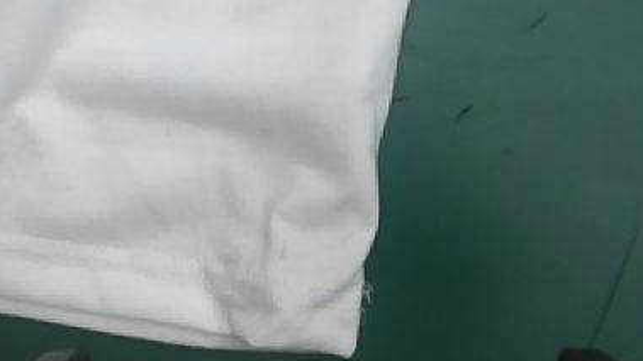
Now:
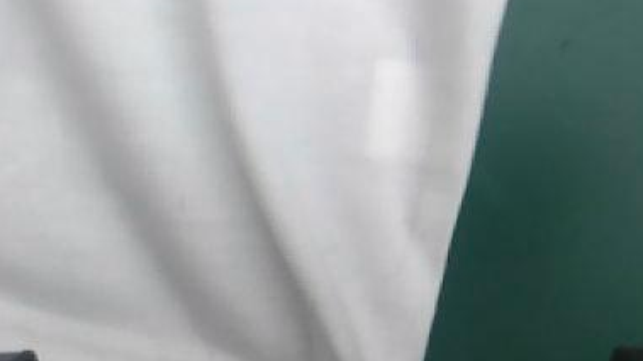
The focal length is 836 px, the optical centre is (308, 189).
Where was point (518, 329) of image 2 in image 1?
out of view
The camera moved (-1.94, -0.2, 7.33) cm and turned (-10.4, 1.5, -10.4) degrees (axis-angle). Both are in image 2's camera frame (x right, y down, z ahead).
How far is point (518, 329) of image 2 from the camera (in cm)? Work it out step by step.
Match in image 1: out of view, so can't triangulate
Depth ~ 19.2 cm
